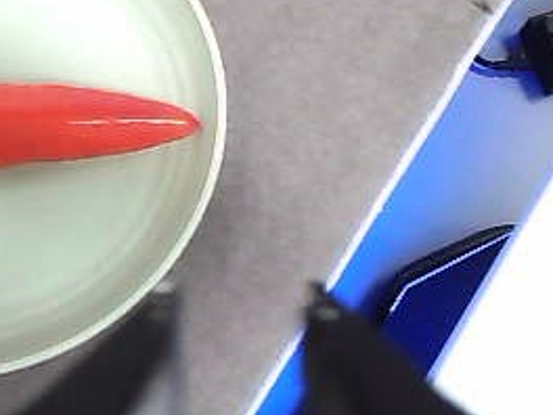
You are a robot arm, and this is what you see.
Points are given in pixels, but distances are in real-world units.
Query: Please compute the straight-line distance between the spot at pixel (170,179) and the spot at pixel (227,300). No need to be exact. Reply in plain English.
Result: Somewhere around 2 inches.
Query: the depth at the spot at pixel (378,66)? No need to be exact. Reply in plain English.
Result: The depth is 15 inches.
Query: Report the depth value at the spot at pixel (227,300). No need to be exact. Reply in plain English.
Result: About 15 inches from the camera.
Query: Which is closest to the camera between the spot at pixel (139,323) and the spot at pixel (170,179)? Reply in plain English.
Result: The spot at pixel (139,323), I think.
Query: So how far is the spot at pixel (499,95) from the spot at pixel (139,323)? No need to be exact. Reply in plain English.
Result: Straight line: 43 inches.
